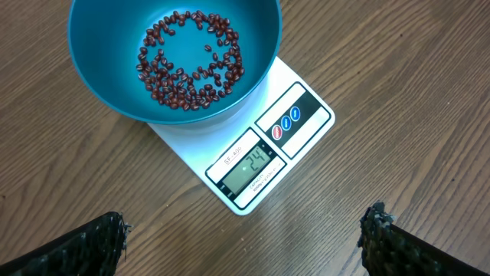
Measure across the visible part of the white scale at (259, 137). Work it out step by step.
True size ≈ 15.3 cm
Edges: (195, 173), (295, 72)
Size in pixels = sqrt((295 - 195)^2 + (173 - 72)^2) = 142 px
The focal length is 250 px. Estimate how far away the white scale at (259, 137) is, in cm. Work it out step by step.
Depth = focal length * true size / size in pixels = 250 * 15.3 / 142 = 26.9 cm
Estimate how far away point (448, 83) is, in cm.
29.8
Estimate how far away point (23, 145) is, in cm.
27.8
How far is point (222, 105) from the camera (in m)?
0.24
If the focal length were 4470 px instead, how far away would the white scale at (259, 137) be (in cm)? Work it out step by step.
Depth = focal length * true size / size in pixels = 4470 * 15.3 / 142 = 481.6 cm
